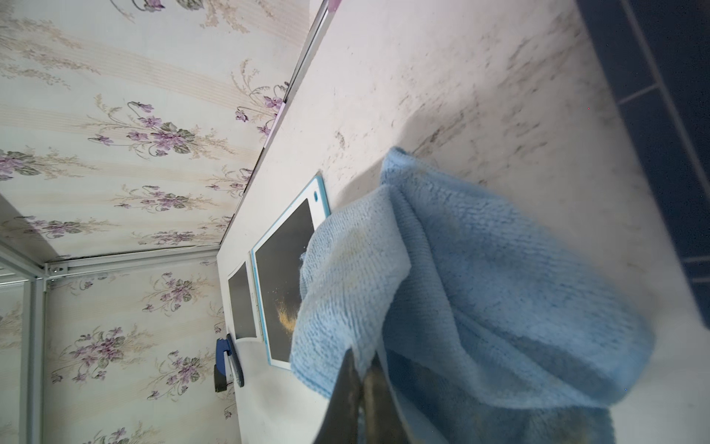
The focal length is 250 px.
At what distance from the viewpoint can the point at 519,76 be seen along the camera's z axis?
0.113m

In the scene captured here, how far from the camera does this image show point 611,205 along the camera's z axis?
92 mm

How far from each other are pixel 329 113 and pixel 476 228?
6.83 inches

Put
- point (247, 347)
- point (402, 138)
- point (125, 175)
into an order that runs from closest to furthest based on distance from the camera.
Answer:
1. point (402, 138)
2. point (125, 175)
3. point (247, 347)

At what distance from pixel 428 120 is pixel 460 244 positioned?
0.073m

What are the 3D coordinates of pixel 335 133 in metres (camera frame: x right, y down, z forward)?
(-0.019, -0.075, 0.230)

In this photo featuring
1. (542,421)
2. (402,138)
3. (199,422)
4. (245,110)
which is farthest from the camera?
(199,422)

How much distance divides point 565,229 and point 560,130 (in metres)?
0.038

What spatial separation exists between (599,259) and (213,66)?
397 mm

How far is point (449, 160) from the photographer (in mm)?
142

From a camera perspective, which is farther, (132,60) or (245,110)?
(245,110)

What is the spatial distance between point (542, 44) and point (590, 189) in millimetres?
60

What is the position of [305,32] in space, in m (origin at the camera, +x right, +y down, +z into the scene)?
(-0.060, -0.204, 0.290)

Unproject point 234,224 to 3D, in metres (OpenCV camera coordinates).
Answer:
(-0.290, 0.009, 0.590)

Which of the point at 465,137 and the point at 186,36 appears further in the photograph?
the point at 186,36

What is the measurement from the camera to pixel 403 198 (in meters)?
0.149

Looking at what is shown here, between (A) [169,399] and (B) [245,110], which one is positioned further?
(A) [169,399]

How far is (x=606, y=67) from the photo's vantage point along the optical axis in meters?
0.085

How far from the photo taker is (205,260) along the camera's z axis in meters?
0.826

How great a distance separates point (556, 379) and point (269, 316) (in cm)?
38.9

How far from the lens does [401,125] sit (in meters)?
0.168

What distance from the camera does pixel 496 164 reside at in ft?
0.402

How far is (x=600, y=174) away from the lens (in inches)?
3.69
